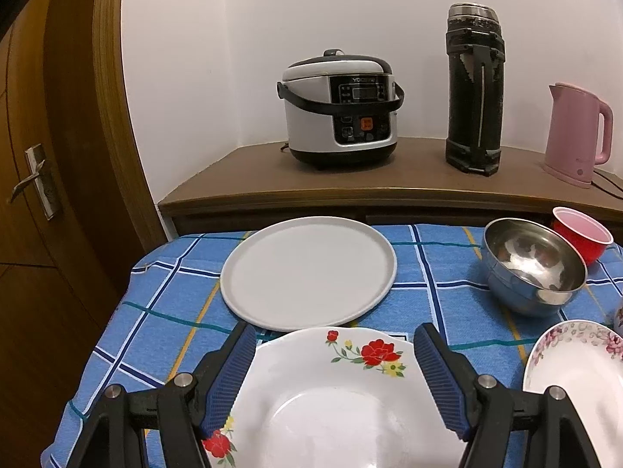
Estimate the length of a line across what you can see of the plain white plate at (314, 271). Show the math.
True size ≈ 20.0 cm
Edge pixels: (220, 284), (396, 261)
Size in the image = √((396 − 220)² + (284 − 261)²) = 177 px
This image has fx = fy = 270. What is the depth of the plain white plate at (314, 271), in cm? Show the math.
Depth = focal length × true size / size in the image = 270 × 20.0 / 177 = 30.5 cm
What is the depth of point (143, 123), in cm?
34.0
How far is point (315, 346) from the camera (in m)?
0.193
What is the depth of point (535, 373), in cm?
15.4
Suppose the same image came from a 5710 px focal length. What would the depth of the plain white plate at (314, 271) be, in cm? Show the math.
Depth = focal length × true size / size in the image = 5710 × 20.0 / 177 = 645.2 cm
